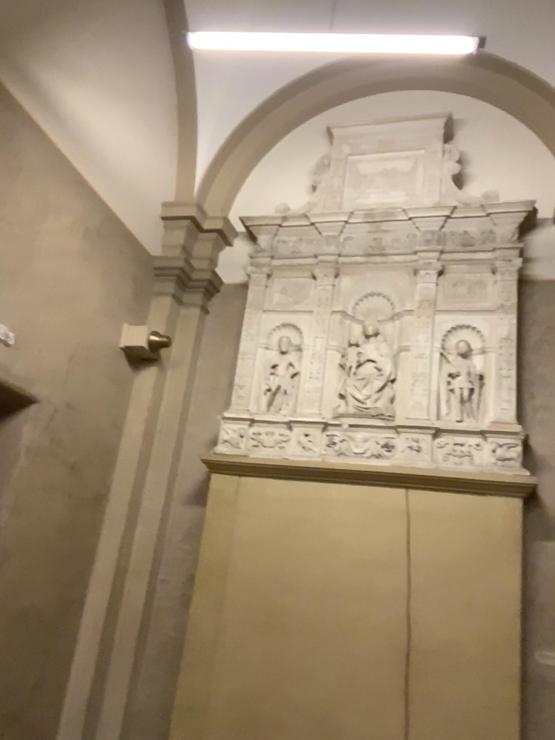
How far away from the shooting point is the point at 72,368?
4411 millimetres

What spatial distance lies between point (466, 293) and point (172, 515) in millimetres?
2758

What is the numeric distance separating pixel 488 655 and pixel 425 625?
0.39 m

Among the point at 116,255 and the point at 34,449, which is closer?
the point at 34,449

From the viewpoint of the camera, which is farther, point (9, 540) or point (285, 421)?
point (285, 421)

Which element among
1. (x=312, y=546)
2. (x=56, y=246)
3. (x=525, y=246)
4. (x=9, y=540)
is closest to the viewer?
(x=9, y=540)

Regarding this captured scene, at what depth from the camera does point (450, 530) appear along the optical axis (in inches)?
168

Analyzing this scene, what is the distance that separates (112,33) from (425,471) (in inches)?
150

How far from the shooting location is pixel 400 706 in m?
3.98

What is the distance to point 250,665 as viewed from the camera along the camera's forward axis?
4300 millimetres

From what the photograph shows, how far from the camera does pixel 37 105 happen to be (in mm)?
3994

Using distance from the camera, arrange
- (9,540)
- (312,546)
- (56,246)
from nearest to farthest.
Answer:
(9,540)
(56,246)
(312,546)

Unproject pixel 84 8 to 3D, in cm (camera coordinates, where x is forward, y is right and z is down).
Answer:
(442, -129, -241)

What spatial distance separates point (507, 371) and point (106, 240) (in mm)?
3003

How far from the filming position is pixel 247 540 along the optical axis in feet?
15.1

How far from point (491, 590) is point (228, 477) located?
191cm

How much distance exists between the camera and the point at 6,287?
378 centimetres

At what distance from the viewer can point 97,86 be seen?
15.1 feet

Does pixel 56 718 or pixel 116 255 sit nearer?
pixel 56 718

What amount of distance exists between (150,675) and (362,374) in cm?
257

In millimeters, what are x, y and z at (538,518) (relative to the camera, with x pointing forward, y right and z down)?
(4241, 1675, 953)

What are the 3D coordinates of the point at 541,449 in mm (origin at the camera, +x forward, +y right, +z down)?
(4342, 1735, 524)

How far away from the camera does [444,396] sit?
15.3 feet
